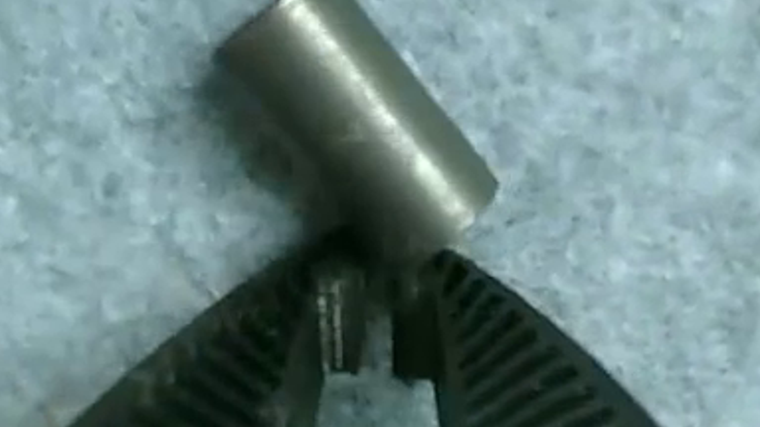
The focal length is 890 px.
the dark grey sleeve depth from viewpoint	4 inches.
